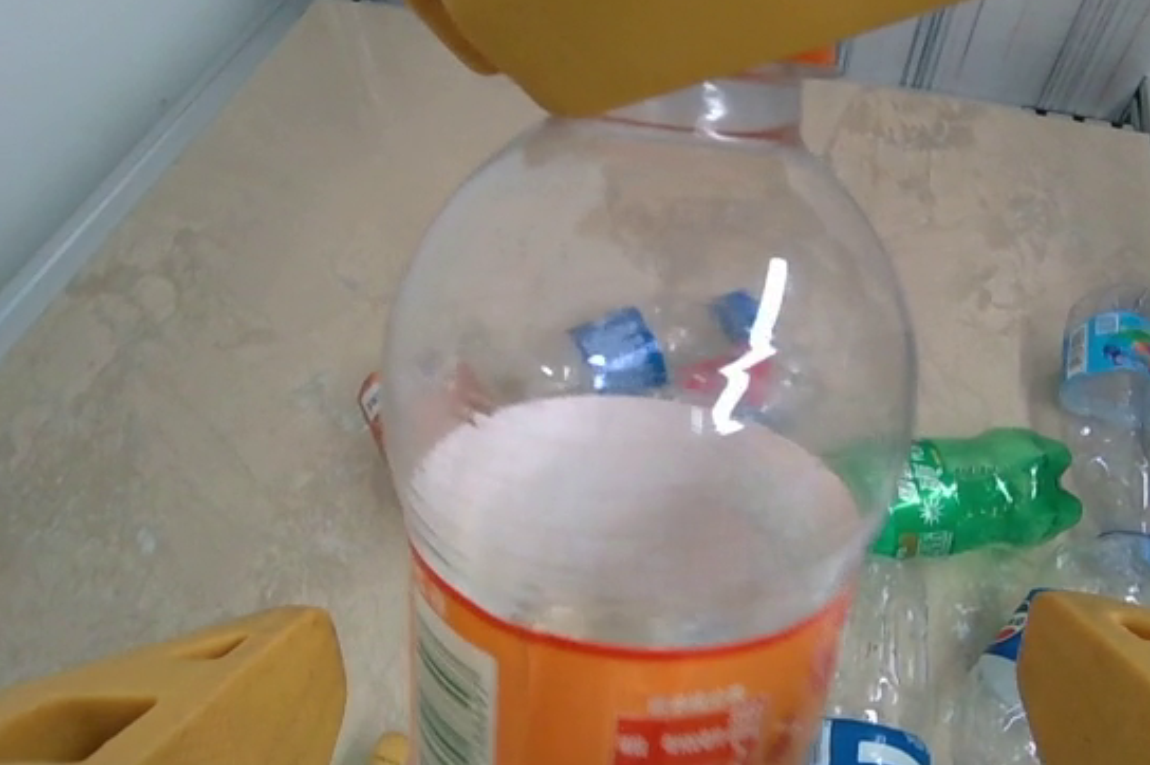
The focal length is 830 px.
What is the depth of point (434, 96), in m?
0.647
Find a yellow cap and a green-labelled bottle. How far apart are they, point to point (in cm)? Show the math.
Yellow cap: pixel (390, 751), depth ≈ 34.8 cm
Green-labelled bottle: pixel (973, 491), depth ≈ 39.6 cm
Difference across the image ≈ 28.4 cm
Depth difference = 39.6 - 34.8 = 4.8 cm
Total distance = √(difference across the image² + depth difference²) = √(28.4² + 4.8²) = 28.8 cm
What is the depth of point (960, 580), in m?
0.422
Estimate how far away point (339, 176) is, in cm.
59.5
